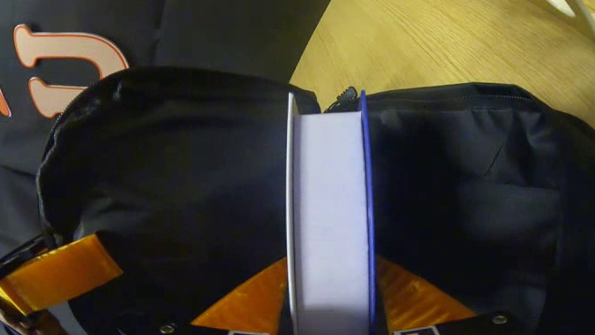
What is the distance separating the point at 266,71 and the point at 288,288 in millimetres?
583

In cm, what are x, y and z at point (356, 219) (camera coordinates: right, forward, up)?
(2.4, 11.5, -2.5)

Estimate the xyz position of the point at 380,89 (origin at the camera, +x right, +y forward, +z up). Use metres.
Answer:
(0.092, 0.296, 0.097)

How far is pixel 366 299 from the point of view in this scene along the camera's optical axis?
106 millimetres

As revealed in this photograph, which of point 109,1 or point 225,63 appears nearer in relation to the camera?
point 109,1

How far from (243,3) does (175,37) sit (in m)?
0.153

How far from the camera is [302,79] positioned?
562mm

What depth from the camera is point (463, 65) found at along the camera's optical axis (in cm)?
18.7

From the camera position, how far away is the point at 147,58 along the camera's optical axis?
491 millimetres

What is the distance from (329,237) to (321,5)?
542 millimetres

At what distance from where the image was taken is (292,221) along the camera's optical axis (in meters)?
0.120

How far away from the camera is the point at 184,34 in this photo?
0.467 metres

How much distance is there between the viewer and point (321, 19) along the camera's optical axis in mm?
503

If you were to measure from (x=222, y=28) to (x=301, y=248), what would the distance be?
52.0 centimetres

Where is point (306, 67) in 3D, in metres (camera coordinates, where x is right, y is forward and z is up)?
(0.016, 0.543, 0.227)

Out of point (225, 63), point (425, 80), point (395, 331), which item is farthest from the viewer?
point (225, 63)

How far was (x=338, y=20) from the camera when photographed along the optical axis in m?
0.420

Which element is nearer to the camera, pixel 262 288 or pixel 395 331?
pixel 395 331

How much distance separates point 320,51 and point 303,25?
4.05 inches

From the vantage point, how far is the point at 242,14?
46.1cm

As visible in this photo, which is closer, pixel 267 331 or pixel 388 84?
pixel 267 331

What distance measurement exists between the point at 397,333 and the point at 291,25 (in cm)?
58.7

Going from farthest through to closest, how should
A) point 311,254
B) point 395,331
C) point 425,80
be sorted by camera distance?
1. point 425,80
2. point 311,254
3. point 395,331
